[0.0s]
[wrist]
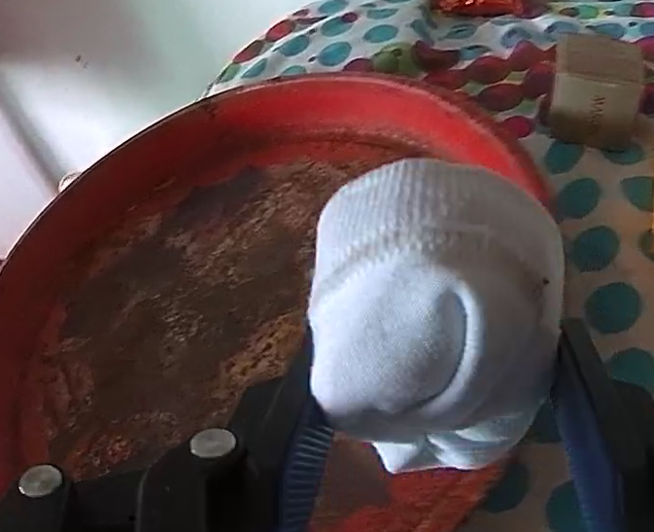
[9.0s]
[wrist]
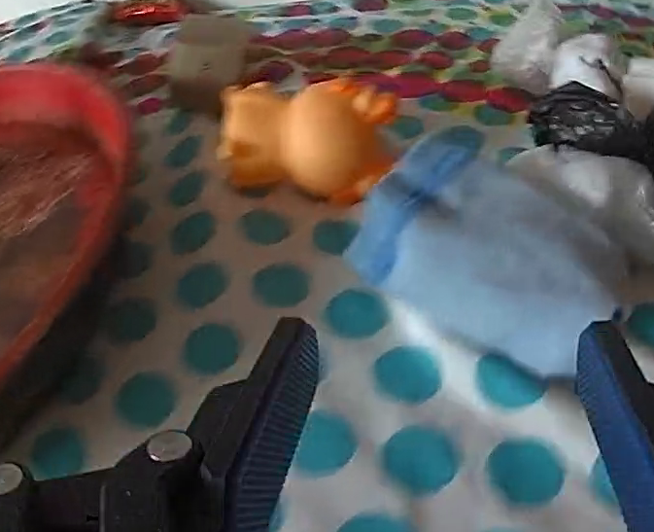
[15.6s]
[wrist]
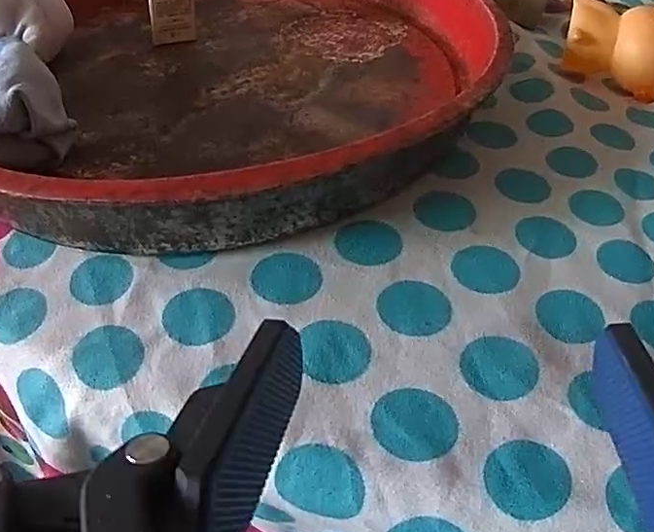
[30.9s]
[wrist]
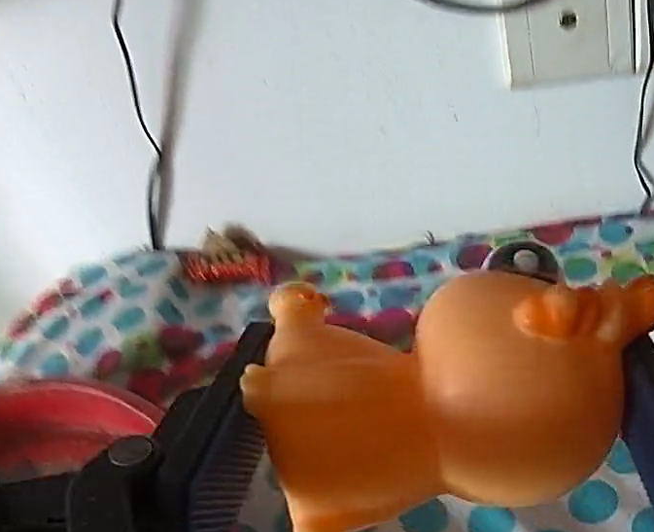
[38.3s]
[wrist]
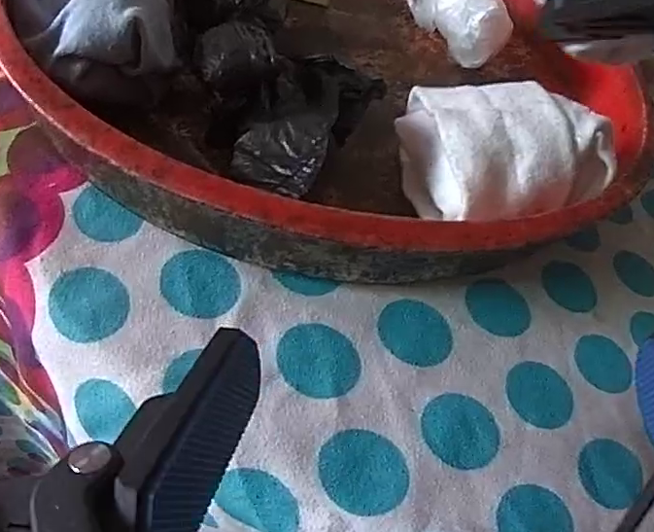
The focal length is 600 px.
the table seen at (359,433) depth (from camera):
6.4 in.
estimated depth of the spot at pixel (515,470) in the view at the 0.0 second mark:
8.2 in.
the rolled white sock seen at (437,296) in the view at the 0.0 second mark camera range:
3.5 in.
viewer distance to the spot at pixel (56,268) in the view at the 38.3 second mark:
6.7 in.
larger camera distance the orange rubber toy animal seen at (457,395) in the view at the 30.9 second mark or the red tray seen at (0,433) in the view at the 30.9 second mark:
The red tray.
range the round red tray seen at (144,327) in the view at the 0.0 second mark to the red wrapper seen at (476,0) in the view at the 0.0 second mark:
13.1 in.
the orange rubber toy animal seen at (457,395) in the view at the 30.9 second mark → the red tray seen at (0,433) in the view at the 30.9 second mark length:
16.0 in.
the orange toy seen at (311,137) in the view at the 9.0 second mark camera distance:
10.2 in.
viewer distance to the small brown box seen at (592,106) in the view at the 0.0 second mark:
10.6 in.
